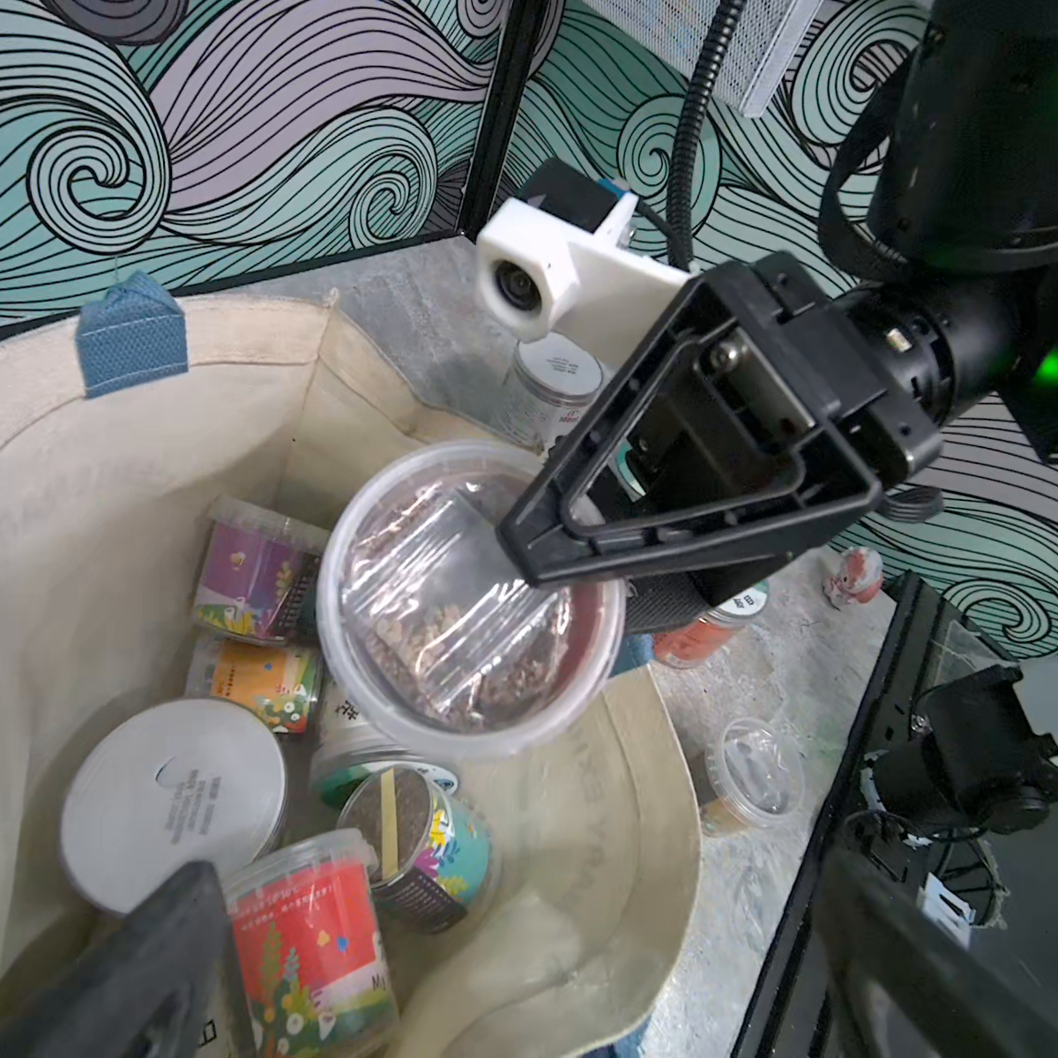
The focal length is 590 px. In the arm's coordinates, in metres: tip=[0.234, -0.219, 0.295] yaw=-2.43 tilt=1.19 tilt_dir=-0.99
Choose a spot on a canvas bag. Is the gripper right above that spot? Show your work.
Canvas bag: at (51, 440)
Where the gripper would land: (382, 988)
Gap right in the picture ≈ -0.153 m
Gap up in the picture ≈ 0.146 m
Picture right, in the arm's axes = (cos(yaw), sin(yaw)) = (cos(-2.43), sin(-2.43)) = (-0.757, -0.653)
Picture up, in the arm's axes = (-sin(yaw), cos(yaw)) = (0.653, -0.757)
Move = gap right × picture right + gap up × picture up = -0.153 × (-0.757, -0.653) + 0.146 × (0.653, -0.757) = (0.211, -0.011) m
New position = tip + move = (0.234, -0.219) + (0.211, -0.011) = (0.445, -0.230) m
Distance to move = √(0.211² + (-0.011)²) = 0.211 m
Lined up (within 0.02 m)? 0.211 ≥ 0.02, so no
